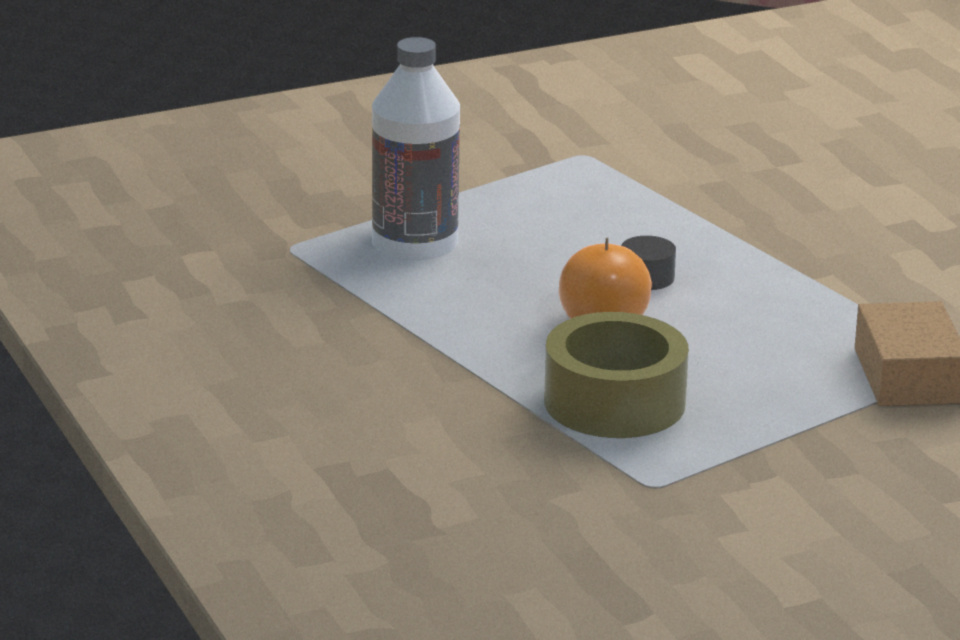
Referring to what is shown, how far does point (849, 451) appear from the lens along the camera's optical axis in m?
2.26

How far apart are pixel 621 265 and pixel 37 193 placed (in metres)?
0.53

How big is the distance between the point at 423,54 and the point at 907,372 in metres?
0.46

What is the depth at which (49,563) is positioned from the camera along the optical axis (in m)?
3.82

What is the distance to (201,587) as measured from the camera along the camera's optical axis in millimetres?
2088

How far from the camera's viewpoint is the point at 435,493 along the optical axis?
219.9 centimetres

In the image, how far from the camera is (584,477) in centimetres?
222.1

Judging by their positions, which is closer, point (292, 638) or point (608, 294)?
point (292, 638)

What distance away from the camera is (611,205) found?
8.545 feet

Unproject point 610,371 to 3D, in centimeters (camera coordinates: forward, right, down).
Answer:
(225.5, 9.4, 3.7)

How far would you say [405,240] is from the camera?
250.3 cm

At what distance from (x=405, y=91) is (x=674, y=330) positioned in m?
0.31

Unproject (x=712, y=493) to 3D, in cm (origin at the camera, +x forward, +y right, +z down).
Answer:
(220.5, 16.3, 12.2)

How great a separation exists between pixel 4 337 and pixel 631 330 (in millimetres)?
491

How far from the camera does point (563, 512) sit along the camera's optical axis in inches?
85.80

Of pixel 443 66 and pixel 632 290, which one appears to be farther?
pixel 443 66

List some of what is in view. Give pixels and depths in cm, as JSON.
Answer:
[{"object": "bottle", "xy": [415, 158], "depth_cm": 246.8}]

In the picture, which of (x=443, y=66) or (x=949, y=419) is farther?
(x=443, y=66)
